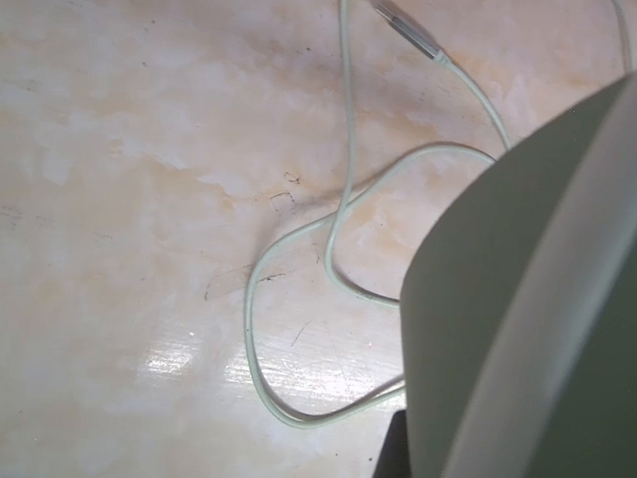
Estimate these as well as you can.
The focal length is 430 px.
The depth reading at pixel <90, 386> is 0.29 metres.
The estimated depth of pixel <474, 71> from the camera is 0.27 metres.
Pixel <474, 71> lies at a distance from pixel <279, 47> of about 0.13 metres.
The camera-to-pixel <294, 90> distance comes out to 0.27 metres.
